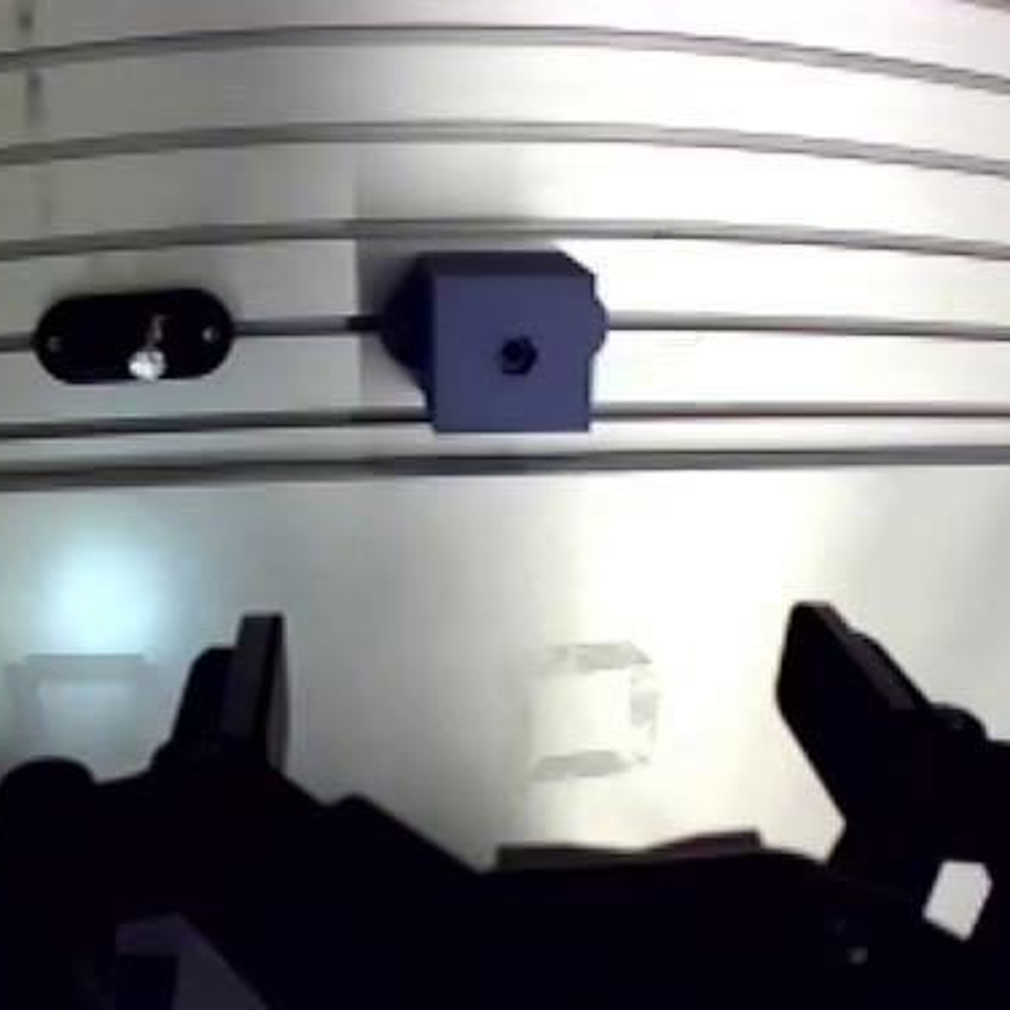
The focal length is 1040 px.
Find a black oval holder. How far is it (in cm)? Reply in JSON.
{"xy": [141, 334], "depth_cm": 50.9}
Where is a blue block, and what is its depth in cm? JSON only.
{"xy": [492, 312], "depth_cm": 45.3}
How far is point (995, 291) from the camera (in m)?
0.517
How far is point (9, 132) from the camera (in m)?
0.479
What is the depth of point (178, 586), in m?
0.567
